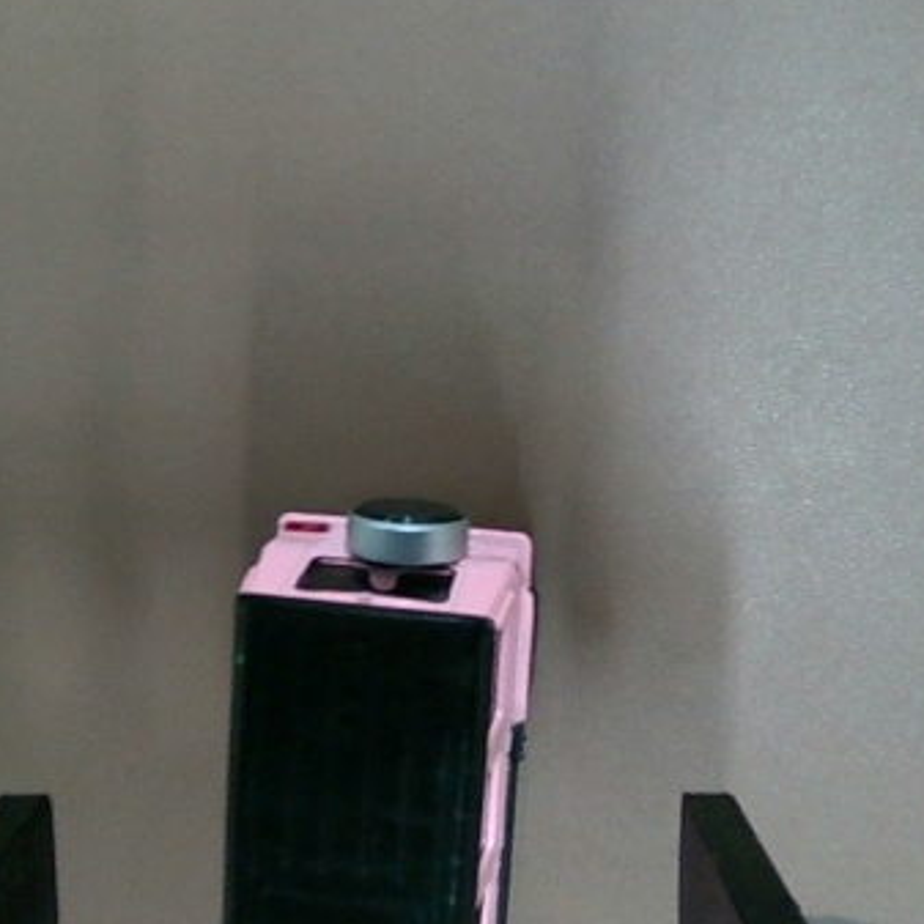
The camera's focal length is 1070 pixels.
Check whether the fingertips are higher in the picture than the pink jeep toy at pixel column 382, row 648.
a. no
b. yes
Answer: a. no
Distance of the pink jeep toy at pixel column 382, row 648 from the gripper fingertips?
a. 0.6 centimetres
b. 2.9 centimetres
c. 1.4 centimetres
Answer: b. 2.9 centimetres
